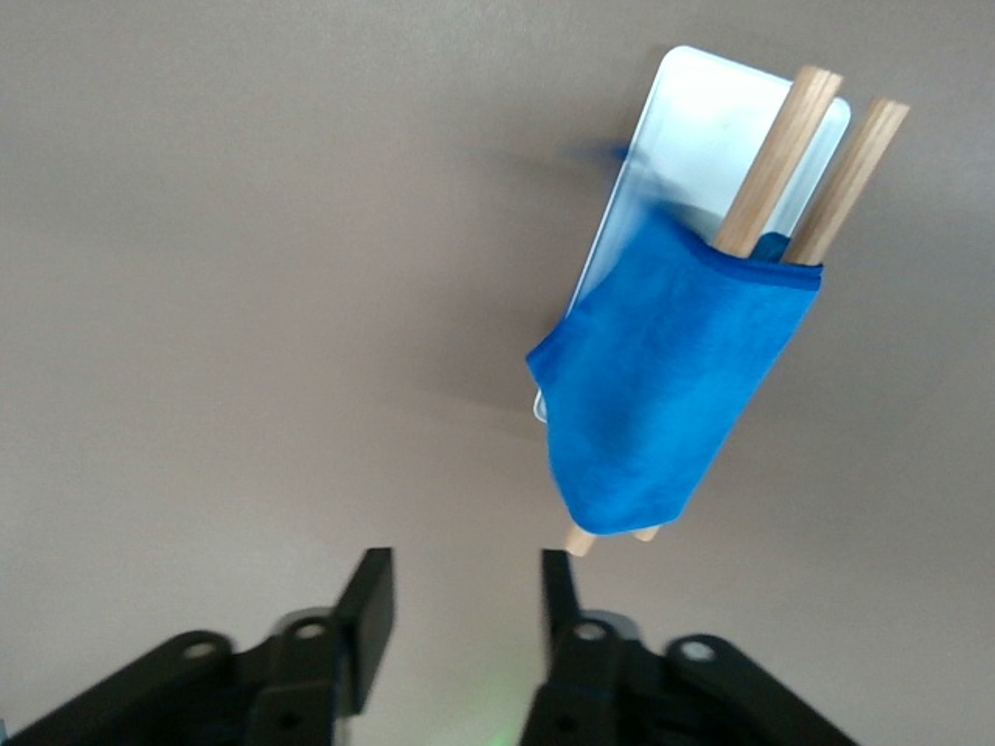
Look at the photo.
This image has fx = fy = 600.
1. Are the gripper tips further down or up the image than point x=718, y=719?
up
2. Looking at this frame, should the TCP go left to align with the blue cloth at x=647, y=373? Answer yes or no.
no
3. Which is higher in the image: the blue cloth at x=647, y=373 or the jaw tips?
the blue cloth at x=647, y=373
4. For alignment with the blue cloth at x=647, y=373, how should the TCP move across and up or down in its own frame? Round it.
right 8 cm, then up 6 cm
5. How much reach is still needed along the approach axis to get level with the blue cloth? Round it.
11 cm
